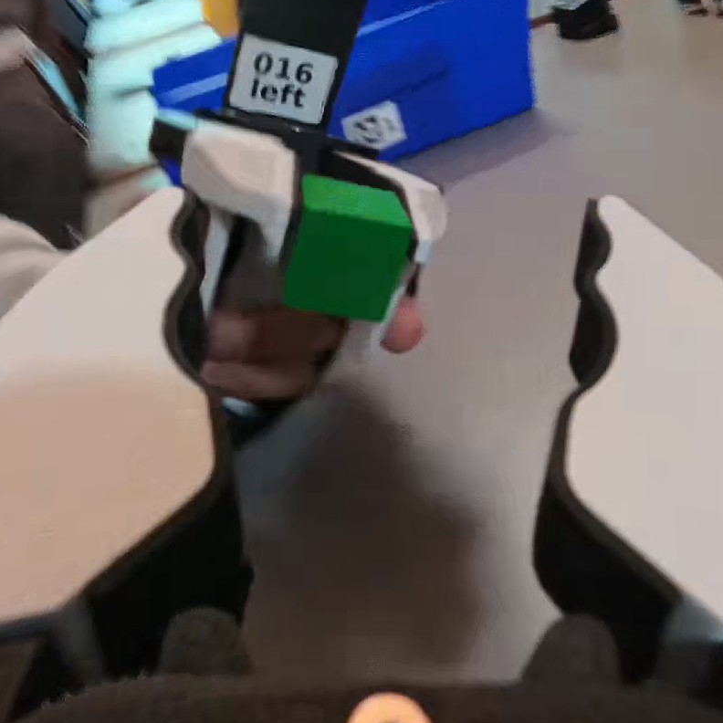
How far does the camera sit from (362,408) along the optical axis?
0.309 metres

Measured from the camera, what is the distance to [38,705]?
0.215 ft

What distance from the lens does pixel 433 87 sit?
50.9 cm

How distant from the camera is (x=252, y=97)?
0.287m

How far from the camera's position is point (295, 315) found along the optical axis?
262mm

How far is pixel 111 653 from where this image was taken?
7.3 cm

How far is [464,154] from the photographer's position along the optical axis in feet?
1.665

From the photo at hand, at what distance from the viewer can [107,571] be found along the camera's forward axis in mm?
70

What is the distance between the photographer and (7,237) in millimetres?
351
